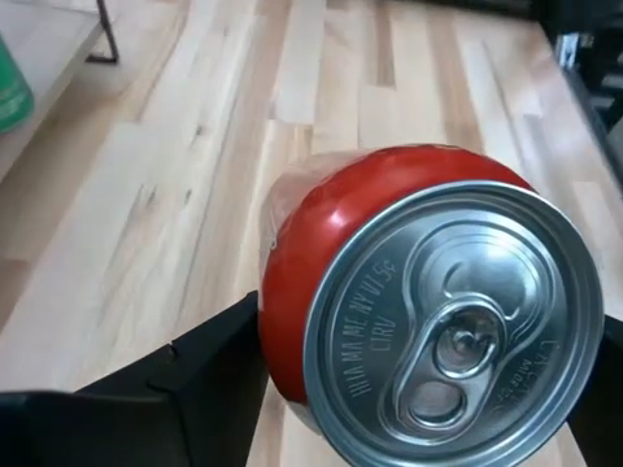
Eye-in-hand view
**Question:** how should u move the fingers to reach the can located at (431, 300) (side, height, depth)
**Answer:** 0.1 centimetres right, 2.1 centimetres up and 3.4 centimetres back

